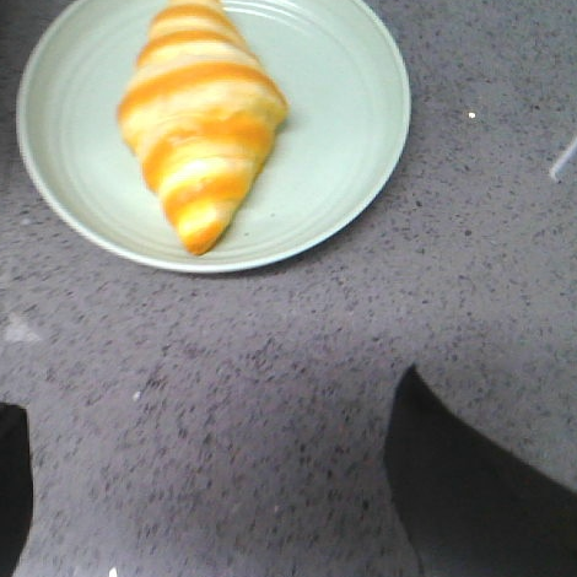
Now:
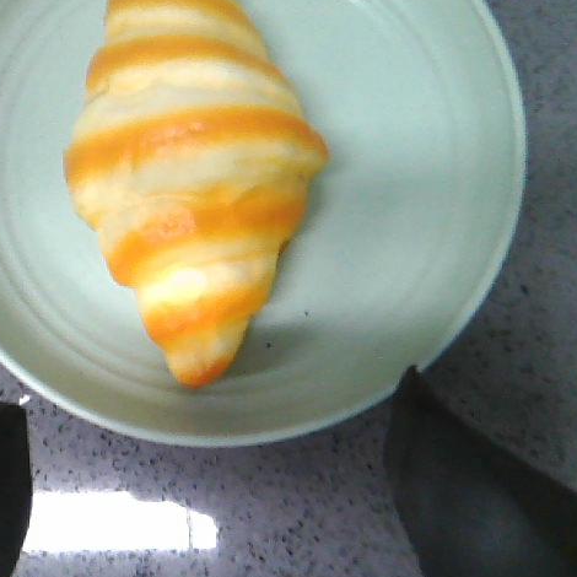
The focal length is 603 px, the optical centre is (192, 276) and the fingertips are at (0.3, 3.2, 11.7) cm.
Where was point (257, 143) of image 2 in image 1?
[241, 82]
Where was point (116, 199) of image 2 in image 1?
[152, 120]
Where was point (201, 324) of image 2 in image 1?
[203, 195]
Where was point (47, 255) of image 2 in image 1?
[99, 177]
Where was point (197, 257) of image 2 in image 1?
[202, 153]
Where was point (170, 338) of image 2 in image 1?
[182, 210]
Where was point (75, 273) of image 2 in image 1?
[117, 188]
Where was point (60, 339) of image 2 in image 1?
[105, 226]
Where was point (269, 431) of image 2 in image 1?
[247, 262]
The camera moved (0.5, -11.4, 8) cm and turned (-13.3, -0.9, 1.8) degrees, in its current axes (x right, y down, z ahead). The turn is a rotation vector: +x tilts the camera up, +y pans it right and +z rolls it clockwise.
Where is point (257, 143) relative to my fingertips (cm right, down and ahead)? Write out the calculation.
Match in image 1: (241, 82)
Lens distortion: small
Corrected for the turn = (241, 82) rotated by (13.3, 0.9, -1.8) degrees = (247, -91)
Parallax in y = -91 - 143 = -234 px
Pixels from centre = -91 - 276 = -367 px
Depth = (focal length * move down - pixels from centre * move ahead) / parallax = (603 * (-11.4) - (-367) * 8) / (-234) = (-6874.2 - (-2936)) / (-234) = -3938.2 / (-234) = 16.8 cm
Right of the camera = (x - centre x) * depth / focal length = (257 - 192) * 16.8 / 603 = 1.8 cm
Down from the camera = (y - centre y) * depth / focal length = (143 - 276) * 16.8 / 603 = -3.7 cm
Offset = (right, down, depth) - fingertips = (1.8, -3.7, 16.8) - (0.3, 3.2, 11.7) = (1.5, -6.9, 5.1) cm
Would the fingertips close on that exact spot? no
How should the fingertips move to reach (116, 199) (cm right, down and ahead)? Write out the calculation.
Match in image 1: (152, 120)
Lens distortion: small
Corrected for the turn = (152, 120) rotated by (13.3, 0.9, -1.8) degrees = (151, -40)
Parallax in y = -40 - 199 = -239 px
Pixels from centre = -40 - 276 = -316 px
Depth = (focal length * move down - pixels from centre * move ahead) / parallax = (603 * (-11.4) - (-316) * 8) / (-239) = (-6874.2 - (-2528)) / (-239) = -4346.2 / (-239) = 18.2 cm
Right of the camera = (x - centre x) * depth / focal length = (116 - 192) * 18.2 / 603 = -2.3 cm
Down from the camera = (y - centre y) * depth / focal length = (199 - 276) * 18.2 / 603 = -2.3 cm
Offset = (right, down, depth) - fingertips = (-2.3, -2.3, 18.2) - (0.3, 3.2, 11.7) = (-2.6, -5.5, 6.5) cm
Would the fingertips close on that exact spot? no
